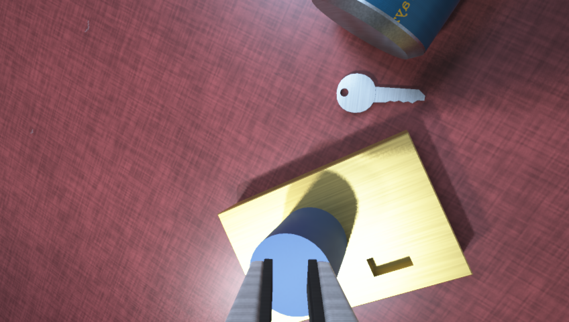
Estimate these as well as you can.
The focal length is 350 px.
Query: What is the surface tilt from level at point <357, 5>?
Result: Approx. 44 deg.
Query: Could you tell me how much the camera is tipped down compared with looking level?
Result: Approx. 71 deg.
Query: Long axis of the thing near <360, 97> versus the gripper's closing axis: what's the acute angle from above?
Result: Approx. 13 deg.
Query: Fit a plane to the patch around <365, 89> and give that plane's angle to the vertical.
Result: Approx. 90 deg.
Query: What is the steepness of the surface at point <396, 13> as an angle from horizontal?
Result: Approx. 29 deg.
